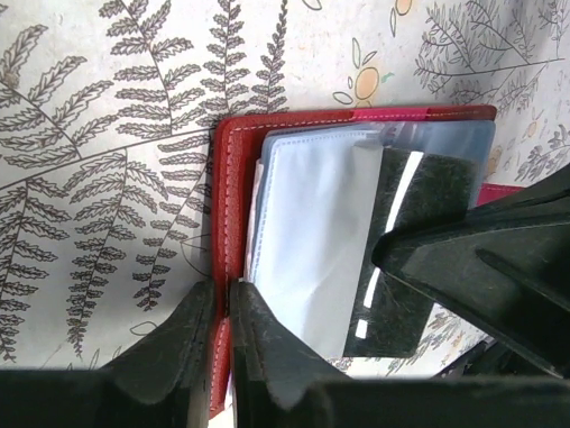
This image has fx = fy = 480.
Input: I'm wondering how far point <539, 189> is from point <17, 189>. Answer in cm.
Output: ~18.4cm
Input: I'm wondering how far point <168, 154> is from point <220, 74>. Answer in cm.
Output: ~2.5cm
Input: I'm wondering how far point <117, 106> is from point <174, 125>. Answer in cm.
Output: ~1.7cm
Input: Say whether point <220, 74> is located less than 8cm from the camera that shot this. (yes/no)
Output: no
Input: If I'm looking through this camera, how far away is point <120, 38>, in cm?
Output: ~10.3cm
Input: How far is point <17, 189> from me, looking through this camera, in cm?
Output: ~9.7cm
